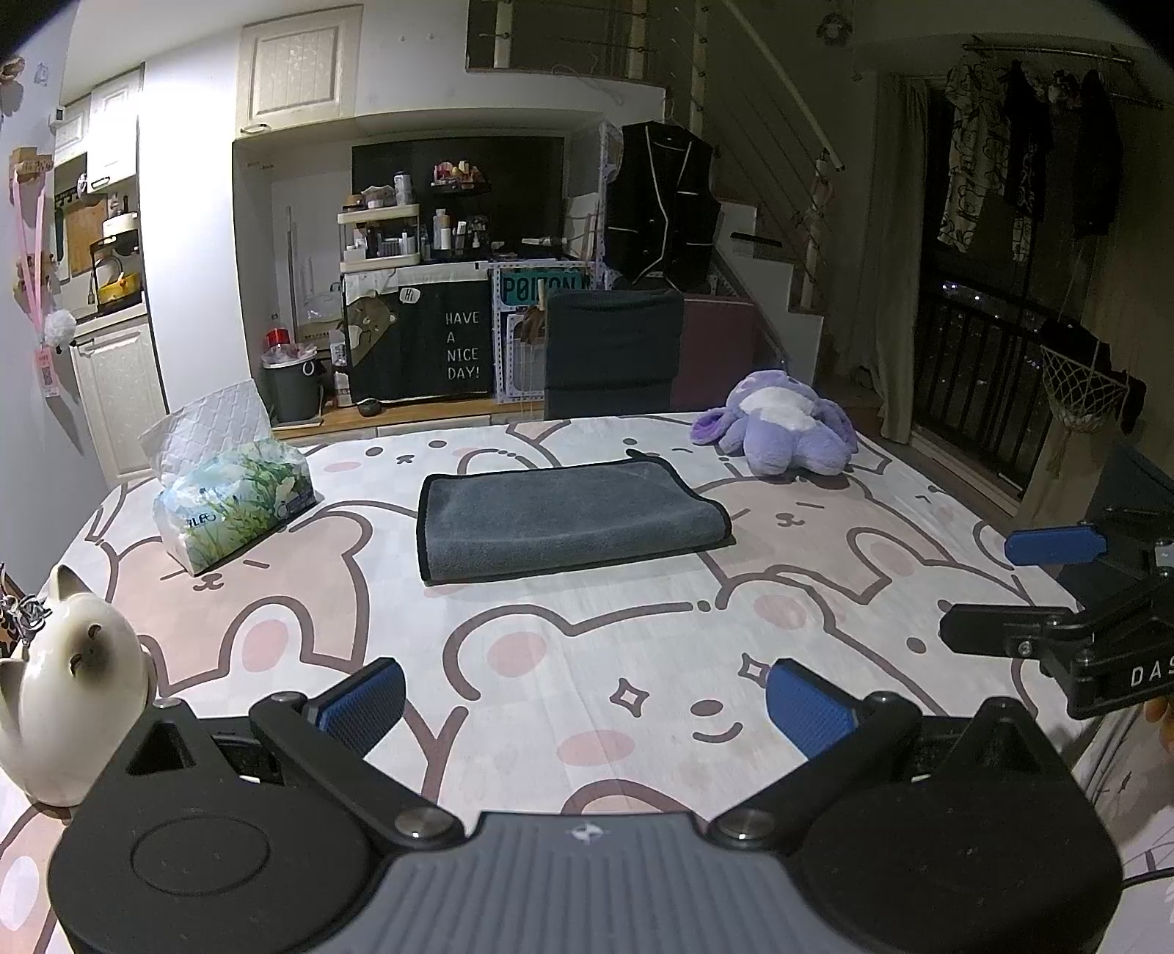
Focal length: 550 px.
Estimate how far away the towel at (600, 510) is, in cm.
58.0
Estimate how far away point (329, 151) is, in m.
1.799
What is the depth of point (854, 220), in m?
2.486
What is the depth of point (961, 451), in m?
2.514
